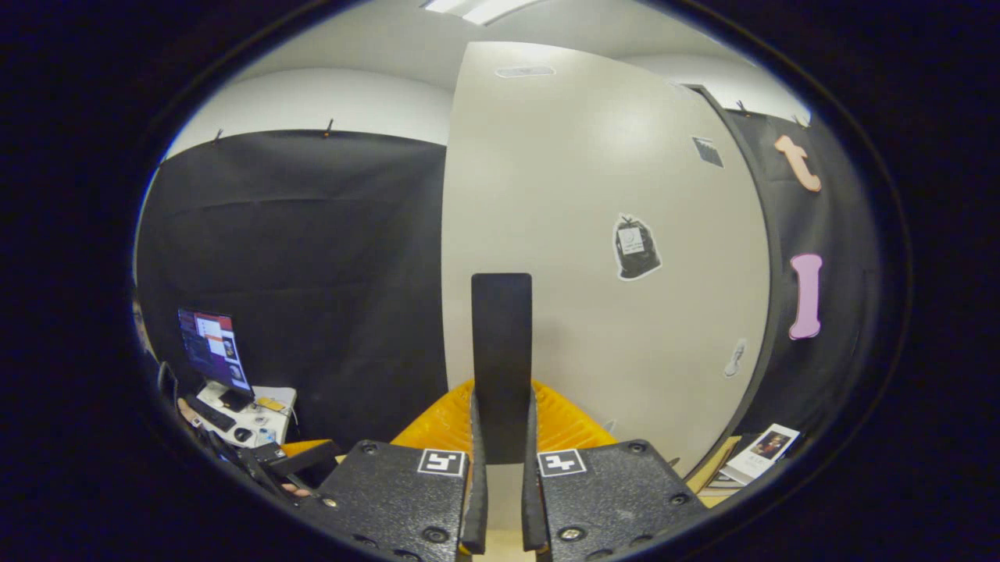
the handle measured width: 1 inch
the door vs the handle nearer: the handle
